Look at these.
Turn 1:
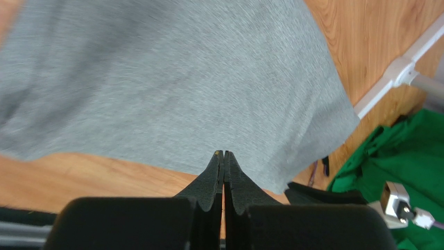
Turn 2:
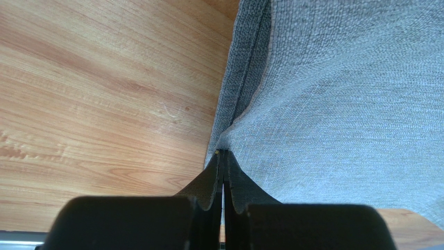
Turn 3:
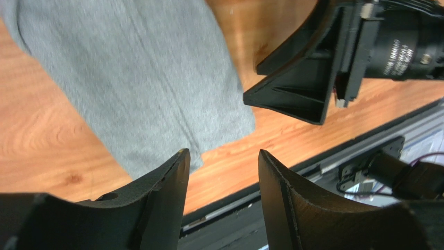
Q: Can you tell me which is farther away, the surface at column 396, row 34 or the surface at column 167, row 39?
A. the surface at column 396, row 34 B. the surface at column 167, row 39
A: B. the surface at column 167, row 39
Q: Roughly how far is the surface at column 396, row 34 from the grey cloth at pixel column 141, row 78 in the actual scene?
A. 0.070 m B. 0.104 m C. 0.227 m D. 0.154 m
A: C. 0.227 m
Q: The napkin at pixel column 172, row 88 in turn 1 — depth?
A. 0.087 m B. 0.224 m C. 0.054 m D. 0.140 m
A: B. 0.224 m
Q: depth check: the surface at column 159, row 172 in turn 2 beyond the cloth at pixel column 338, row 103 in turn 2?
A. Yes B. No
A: A. Yes
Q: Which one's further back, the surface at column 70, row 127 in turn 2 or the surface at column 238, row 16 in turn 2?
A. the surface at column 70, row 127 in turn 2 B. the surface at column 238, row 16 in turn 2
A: A. the surface at column 70, row 127 in turn 2
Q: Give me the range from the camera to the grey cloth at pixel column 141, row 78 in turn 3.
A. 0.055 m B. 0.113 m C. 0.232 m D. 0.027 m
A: C. 0.232 m
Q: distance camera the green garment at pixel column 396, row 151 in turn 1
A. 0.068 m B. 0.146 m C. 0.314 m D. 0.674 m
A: D. 0.674 m
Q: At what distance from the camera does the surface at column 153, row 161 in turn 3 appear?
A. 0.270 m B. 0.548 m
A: A. 0.270 m
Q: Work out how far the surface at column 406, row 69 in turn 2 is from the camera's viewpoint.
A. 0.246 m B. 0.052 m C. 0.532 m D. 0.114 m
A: D. 0.114 m
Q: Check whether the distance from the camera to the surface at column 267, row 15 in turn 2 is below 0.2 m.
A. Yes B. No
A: A. Yes
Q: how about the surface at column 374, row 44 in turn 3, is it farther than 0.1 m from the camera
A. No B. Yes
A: B. Yes
